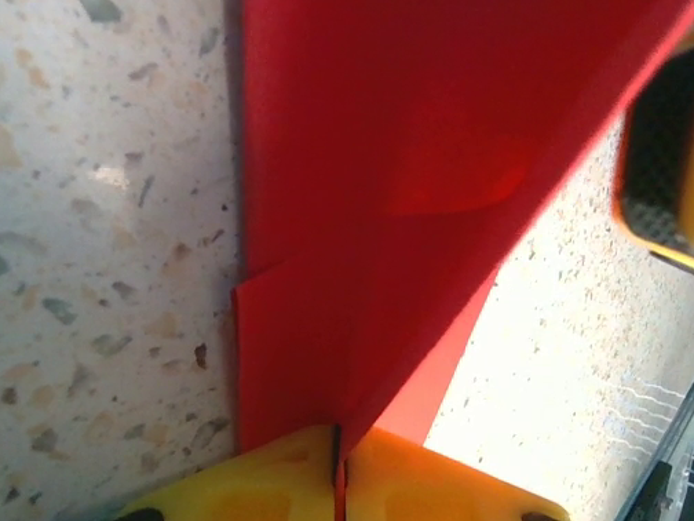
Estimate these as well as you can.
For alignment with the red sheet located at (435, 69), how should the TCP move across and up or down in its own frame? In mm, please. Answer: right: 12 millimeters, up: 62 millimeters
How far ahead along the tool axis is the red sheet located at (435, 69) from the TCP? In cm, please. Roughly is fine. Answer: 1 centimeter
